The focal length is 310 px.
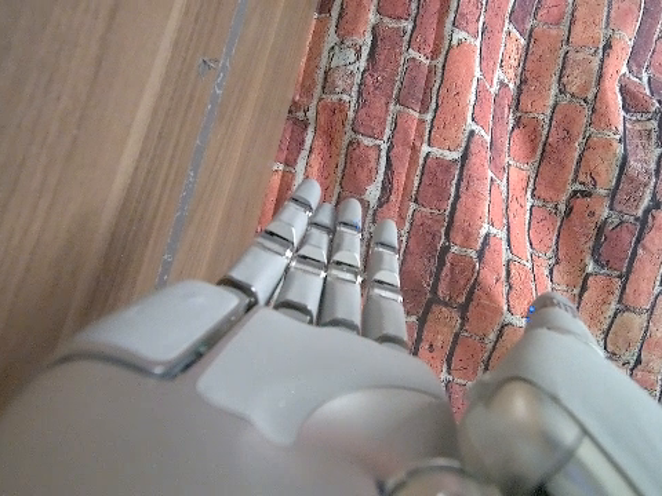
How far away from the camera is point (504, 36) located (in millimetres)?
579

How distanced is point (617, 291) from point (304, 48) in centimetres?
73.7

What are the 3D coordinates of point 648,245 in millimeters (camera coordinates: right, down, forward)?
(614, -4, 523)

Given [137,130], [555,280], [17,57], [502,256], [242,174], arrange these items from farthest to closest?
[555,280] > [502,256] > [242,174] > [137,130] > [17,57]

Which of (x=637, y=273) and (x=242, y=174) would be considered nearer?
(x=242, y=174)

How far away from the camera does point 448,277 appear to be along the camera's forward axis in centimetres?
52.5

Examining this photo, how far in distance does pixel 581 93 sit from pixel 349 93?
45.4 cm

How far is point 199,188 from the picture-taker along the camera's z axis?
0.30 meters

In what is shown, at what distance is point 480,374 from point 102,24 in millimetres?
657

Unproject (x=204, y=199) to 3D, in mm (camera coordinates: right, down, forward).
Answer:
(-119, -43, 313)

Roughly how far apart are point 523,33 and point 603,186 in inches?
13.11

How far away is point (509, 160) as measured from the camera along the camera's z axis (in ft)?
1.92

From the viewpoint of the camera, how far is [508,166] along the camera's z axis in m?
0.58

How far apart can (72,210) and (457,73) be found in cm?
56.4

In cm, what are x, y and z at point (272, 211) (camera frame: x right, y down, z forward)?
(-10.2, -6.0, 56.7)

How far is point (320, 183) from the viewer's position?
56.9 centimetres

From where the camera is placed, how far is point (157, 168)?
0.23 meters

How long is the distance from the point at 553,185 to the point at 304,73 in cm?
52.4

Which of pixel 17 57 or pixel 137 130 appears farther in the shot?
pixel 137 130

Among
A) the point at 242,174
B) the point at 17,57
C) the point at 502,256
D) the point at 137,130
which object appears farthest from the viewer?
the point at 502,256

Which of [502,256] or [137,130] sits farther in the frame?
[502,256]

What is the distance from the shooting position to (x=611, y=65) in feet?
1.79

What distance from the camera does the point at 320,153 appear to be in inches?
22.19
